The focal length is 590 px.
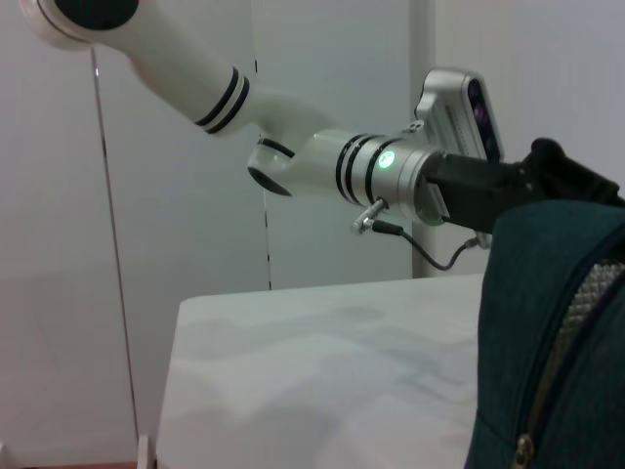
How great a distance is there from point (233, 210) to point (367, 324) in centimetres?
87.7

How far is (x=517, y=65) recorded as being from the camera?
964 millimetres

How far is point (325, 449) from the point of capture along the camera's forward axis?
43.8 cm

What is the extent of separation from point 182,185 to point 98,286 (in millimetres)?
360

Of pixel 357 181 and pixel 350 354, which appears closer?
pixel 357 181

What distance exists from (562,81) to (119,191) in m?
1.07

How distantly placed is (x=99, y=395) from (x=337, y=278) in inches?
28.98

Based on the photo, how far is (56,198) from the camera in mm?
1502

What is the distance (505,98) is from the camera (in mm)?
1011

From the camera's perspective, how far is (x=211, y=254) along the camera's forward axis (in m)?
1.53

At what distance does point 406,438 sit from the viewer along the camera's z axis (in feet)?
1.49

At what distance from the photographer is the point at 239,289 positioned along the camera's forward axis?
5.088 feet

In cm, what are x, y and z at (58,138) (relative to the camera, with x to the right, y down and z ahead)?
(-63.9, -24.1, 146.1)

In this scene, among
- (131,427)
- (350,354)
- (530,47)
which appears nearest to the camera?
(350,354)

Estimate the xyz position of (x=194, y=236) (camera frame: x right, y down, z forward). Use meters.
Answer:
(-0.319, 0.001, 1.520)

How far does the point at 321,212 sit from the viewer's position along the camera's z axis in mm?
1482

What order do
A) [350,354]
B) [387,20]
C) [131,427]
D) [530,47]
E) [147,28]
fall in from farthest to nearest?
[131,427] → [387,20] → [530,47] → [350,354] → [147,28]

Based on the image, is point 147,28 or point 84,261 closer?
point 147,28

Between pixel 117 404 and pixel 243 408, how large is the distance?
128.7cm

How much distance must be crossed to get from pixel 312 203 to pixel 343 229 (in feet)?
0.33

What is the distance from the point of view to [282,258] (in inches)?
60.01

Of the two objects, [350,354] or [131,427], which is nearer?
[350,354]

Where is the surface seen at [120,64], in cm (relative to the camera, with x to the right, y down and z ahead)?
(-47.2, -40.8, 142.0)
